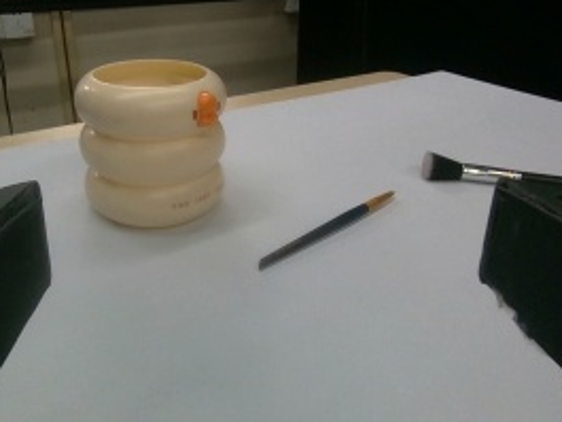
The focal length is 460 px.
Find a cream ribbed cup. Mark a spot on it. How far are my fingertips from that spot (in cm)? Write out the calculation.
Where the fingertips would meet: at (258, 198), depth ≈ 11.4 cm
Cream ribbed cup: at (151, 143), depth ≈ 29.2 cm
Ahead = object depth - fingertip depth = 29.2 - 11.4 = 17.8 cm
Right of the fingertips ≈ -5.2 cm
Down from the fingertips ≈ -2.3 cm
Straight-line distance = √(ahead² + right² + down²) = √(17.8² + (-5.2)² + (-2.3)²) = 18.7 cm
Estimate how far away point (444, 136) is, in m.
0.481
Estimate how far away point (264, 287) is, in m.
0.268
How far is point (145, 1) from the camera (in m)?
1.179
